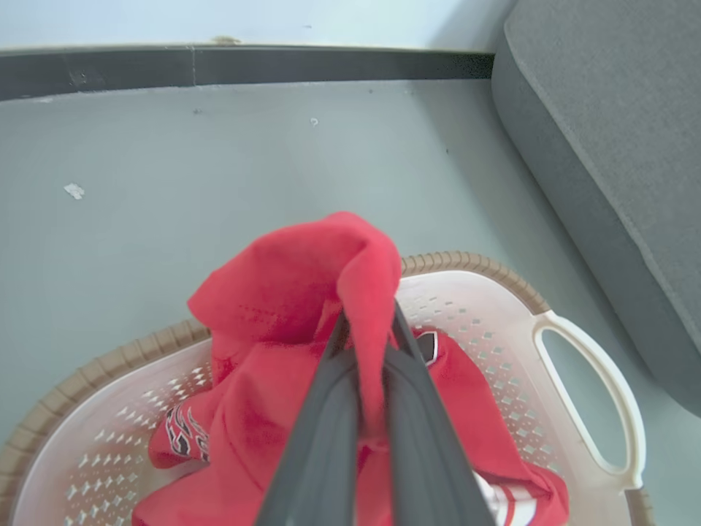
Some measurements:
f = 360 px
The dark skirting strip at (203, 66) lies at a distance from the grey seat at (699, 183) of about 50 cm.
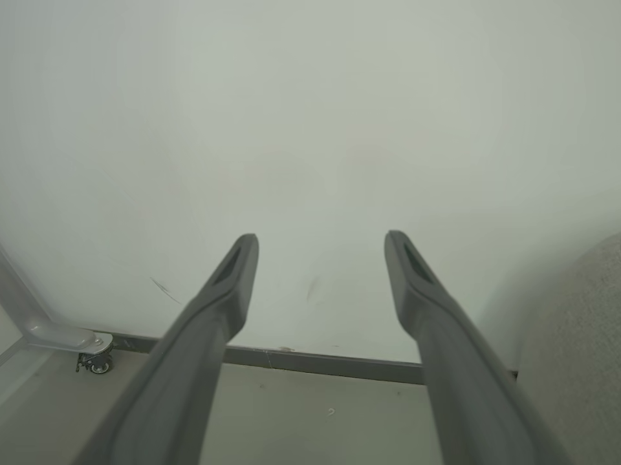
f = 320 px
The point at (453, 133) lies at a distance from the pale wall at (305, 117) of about 14 cm.
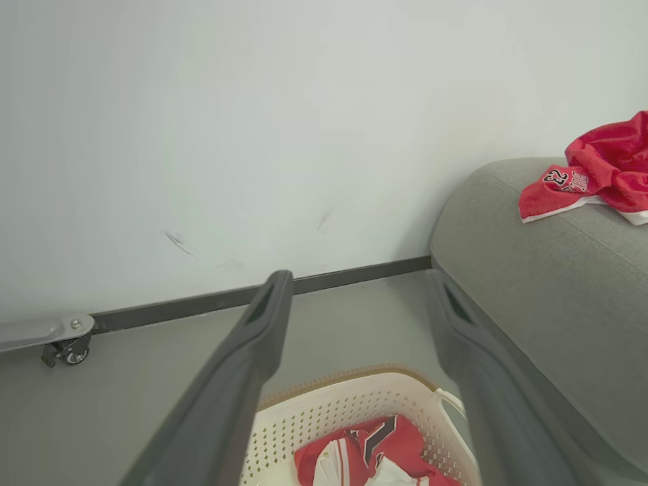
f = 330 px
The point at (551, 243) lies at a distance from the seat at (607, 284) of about 10 cm.
